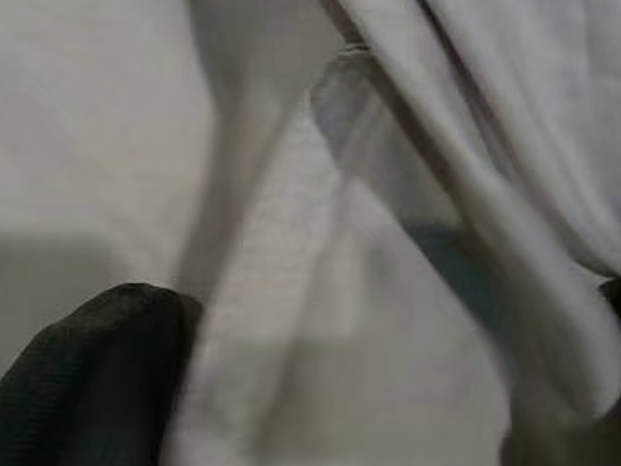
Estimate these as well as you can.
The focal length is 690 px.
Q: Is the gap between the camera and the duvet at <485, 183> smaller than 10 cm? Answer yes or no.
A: yes
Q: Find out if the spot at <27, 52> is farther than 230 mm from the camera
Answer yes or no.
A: no
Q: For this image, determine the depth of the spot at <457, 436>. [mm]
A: approx. 91 mm
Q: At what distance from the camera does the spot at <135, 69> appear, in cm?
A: approx. 11.4 cm
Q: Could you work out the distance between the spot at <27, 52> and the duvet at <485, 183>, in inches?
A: approx. 3.1 in
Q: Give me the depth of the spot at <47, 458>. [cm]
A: approx. 6.4 cm
